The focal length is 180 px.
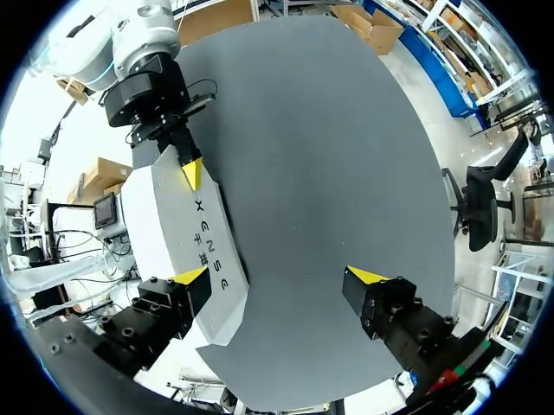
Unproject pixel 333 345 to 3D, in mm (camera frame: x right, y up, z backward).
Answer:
(117, -297, -298)

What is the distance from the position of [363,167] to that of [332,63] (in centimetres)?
27.5

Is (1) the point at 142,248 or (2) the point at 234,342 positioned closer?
(1) the point at 142,248

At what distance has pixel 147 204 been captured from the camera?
137 mm

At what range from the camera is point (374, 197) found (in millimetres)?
309

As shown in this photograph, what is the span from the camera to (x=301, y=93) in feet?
1.05

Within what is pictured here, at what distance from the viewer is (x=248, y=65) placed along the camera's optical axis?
0.33m

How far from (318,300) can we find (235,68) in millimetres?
533

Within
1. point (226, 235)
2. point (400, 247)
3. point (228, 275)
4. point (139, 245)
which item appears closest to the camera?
point (139, 245)

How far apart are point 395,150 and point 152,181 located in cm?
41.1

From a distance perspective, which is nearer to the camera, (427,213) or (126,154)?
(427,213)

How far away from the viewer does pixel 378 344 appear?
0.29 meters

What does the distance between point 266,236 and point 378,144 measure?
0.934 ft

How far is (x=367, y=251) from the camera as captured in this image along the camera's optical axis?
1.003ft

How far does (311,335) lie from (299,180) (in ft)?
1.01

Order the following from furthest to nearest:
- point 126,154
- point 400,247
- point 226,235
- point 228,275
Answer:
point 126,154, point 400,247, point 226,235, point 228,275

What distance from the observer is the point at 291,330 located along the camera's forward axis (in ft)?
0.99

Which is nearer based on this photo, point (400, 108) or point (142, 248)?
point (142, 248)

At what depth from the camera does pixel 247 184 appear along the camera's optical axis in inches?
12.46

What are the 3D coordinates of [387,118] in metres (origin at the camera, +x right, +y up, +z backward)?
(0.238, 0.199, -0.315)

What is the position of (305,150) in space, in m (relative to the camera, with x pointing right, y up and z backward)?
(0.047, 0.105, -0.316)

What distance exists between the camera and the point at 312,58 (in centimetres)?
32.6

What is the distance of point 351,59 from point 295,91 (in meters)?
0.21
